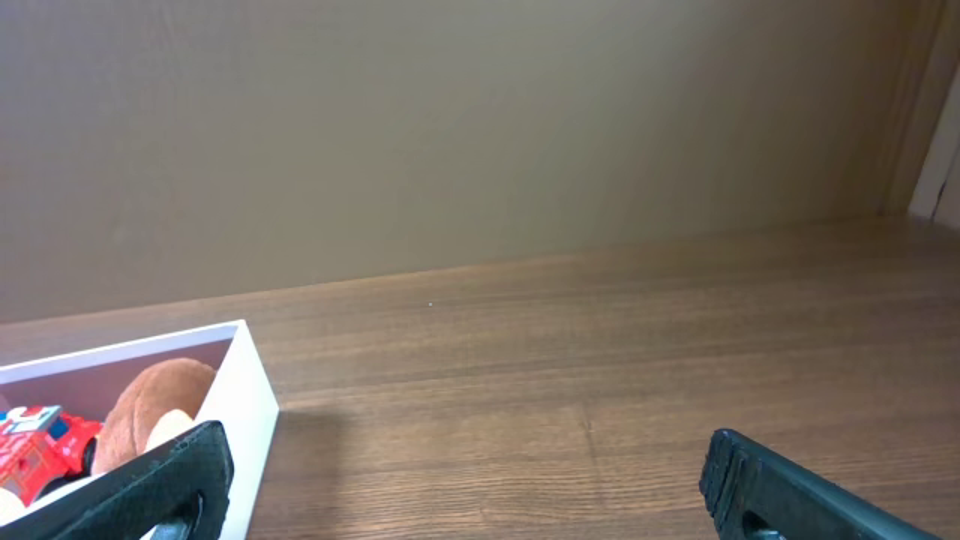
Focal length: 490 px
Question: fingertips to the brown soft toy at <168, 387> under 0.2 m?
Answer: no

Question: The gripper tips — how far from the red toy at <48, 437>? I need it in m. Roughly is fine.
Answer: 0.38

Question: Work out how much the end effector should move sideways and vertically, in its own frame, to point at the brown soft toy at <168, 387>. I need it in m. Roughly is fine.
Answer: left by 0.21 and down by 0.14

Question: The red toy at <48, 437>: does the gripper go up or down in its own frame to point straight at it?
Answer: down

